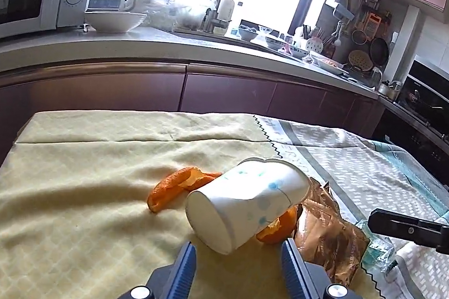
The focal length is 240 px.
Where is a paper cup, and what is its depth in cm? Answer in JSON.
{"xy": [236, 205], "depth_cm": 16.6}
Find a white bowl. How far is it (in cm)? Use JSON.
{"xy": [102, 21], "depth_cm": 44.9}
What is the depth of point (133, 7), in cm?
69.2
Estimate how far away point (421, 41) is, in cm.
132.7
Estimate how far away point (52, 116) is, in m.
0.260
